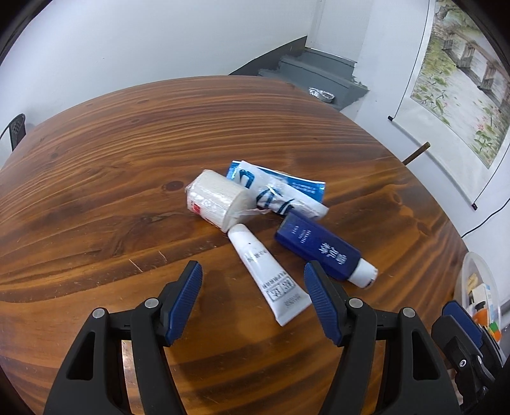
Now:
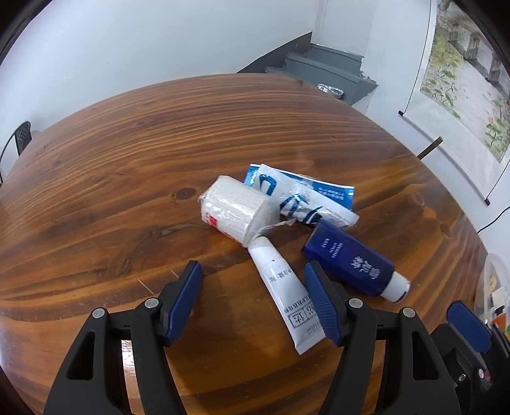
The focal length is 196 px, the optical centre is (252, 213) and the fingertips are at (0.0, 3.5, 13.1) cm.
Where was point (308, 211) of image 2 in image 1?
[282, 202]
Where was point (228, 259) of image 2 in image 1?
[210, 242]
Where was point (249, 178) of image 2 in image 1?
[230, 173]
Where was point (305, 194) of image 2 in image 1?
[280, 188]
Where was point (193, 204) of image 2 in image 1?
[180, 195]
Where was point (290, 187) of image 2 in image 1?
[266, 181]
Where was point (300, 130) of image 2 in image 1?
[284, 131]
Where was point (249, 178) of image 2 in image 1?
[231, 173]
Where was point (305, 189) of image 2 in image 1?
[280, 183]
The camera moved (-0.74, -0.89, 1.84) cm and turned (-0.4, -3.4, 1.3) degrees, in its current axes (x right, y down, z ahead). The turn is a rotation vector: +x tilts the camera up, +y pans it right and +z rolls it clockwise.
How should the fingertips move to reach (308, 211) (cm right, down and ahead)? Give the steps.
Same point in image 1: (282, 202)
Lens distortion: too large to triangulate
Estimated depth ~ 14.0 cm
Right of the camera ~ 4.2 cm
Down from the camera ~ -0.2 cm
From the fingertips = (right, down, depth) - fingertips = (4.2, -0.2, 14.0) - (0.0, 3.5, 13.1) = (4.2, -3.7, 0.9) cm
Between the fingers? no
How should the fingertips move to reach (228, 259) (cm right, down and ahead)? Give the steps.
Same point in image 1: (210, 242)
Lens distortion: small
Without the rotation = (210, 242) rotated by (0.4, 3.4, -1.3) degrees = (223, 241)
Shift in y = 241 - 259 = -18 px
Pixels from centre = 241 - 213 = 28 px
Depth = (focal length * move down - pixels from centre * move ahead) / shift = (196 * (-0.89) - 28 * 1.84) / (-18) = (-174.44 - 51.52) / (-18) = -225.96 / (-18) = 12.6 cm
Right of the camera = (x - centre x) * depth / focal length = (228 - 252) * 12.6 / 196 = -1.5 cm
Down from the camera = (y - centre y) * depth / focal length = (259 - 213) * 12.6 / 196 = 3.0 cm
From the fingertips = (right, down, depth) - fingertips = (-1.5, 3.0, 12.6) - (0.0, 3.5, 13.1) = (-1.5, -0.5, -0.5) cm
Between the fingers? yes
